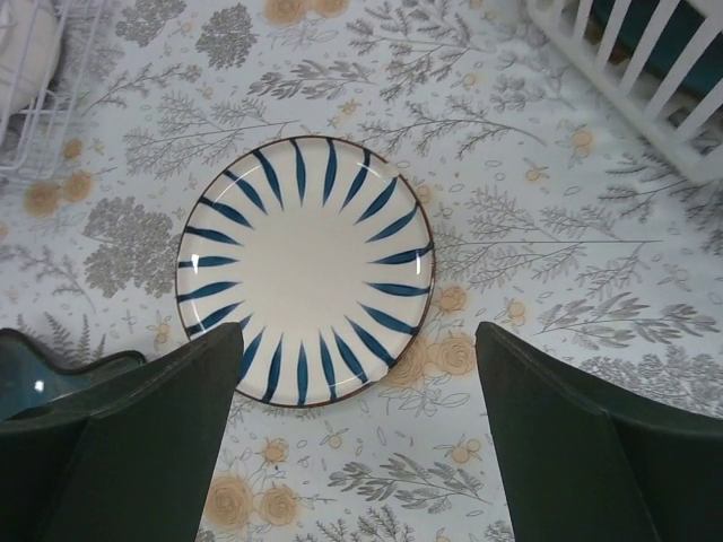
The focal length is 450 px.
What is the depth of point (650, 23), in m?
0.213
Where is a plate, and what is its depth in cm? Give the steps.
Pixel: (307, 248)
Edge pixels: (220, 175), (394, 362)
Span in the image = √((394 - 220)² + (362 - 175)²) = 255 px
Actual span ≈ 19.9 cm
Depth = focal length · actual span / span in the image = 450 · 19.9 / 255 = 35.1 cm
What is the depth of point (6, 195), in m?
0.424
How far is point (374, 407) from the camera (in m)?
0.319
